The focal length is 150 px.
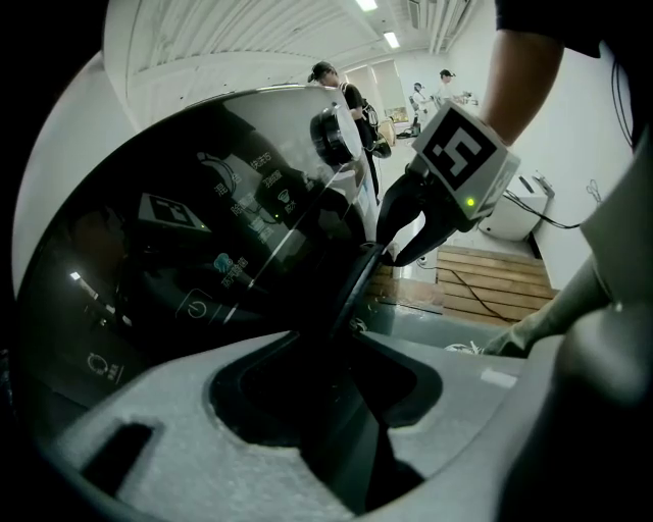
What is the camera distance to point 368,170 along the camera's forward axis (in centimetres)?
24.2

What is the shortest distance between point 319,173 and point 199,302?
0.131m

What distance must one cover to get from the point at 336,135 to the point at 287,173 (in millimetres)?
72

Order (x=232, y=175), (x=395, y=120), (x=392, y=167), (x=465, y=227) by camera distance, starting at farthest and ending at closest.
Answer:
1. (x=395, y=120)
2. (x=392, y=167)
3. (x=465, y=227)
4. (x=232, y=175)

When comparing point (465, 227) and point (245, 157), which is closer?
point (245, 157)

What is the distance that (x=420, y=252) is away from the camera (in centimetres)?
18.0

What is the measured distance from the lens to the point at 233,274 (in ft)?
0.247

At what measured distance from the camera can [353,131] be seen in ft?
0.478

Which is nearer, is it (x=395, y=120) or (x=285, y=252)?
(x=285, y=252)

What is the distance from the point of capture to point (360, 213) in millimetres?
208

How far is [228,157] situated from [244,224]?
1.49 inches

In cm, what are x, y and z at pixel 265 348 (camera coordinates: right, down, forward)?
(-3.3, 5.0, 7.4)

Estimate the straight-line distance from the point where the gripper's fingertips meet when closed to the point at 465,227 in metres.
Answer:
0.158

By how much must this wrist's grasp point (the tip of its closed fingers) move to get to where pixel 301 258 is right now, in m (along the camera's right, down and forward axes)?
(-0.028, -0.053, 0.009)

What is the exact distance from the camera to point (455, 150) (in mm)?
96

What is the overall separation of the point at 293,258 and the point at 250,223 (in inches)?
1.60

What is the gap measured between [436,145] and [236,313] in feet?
0.690

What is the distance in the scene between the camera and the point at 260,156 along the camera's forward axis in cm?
8.0

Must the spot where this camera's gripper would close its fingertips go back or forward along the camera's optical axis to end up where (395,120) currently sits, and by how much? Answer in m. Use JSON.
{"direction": "forward", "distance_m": 3.484}

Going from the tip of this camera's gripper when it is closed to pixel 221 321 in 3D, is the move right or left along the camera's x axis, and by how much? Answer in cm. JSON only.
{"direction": "left", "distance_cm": 6.5}

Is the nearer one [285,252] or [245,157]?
[245,157]

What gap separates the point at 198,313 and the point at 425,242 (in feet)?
0.723

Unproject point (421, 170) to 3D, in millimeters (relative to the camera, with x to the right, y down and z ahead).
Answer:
(102, -93, 137)

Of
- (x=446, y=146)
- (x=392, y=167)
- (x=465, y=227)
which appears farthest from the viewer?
(x=392, y=167)

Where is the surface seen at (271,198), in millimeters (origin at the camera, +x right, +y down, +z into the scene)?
(-35, -38, 91)

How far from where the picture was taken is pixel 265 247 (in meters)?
0.092

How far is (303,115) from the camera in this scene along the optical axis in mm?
105
